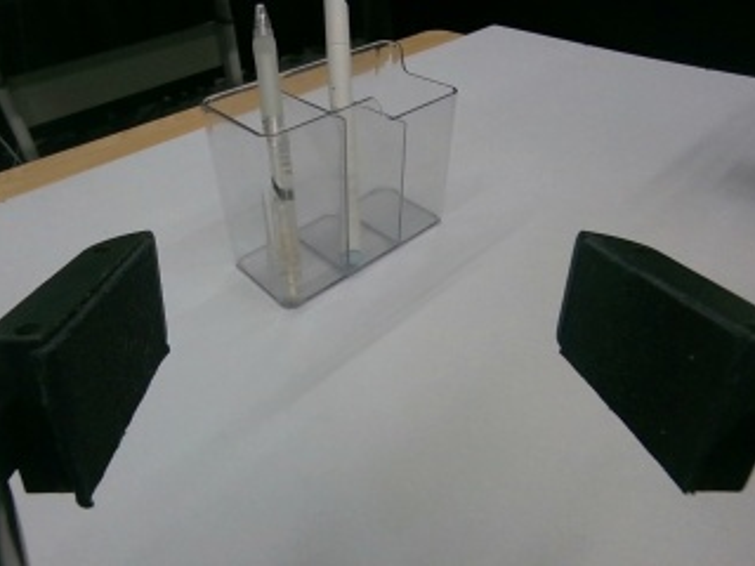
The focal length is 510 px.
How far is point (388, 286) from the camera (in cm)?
29.3
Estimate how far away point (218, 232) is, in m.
0.34
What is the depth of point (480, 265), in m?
0.30
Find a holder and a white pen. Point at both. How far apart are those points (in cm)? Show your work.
Holder: at (310, 239), depth ≈ 26.2 cm
White pen: at (279, 196), depth ≈ 23.7 cm
Offset across the image ≈ 2.2 cm
Depth offset = 26.2 - 23.7 = 2.5 cm
Straight-line distance = √(offset across the image² + depth offset²) = √(2.2² + 2.5²) = 3.3 cm
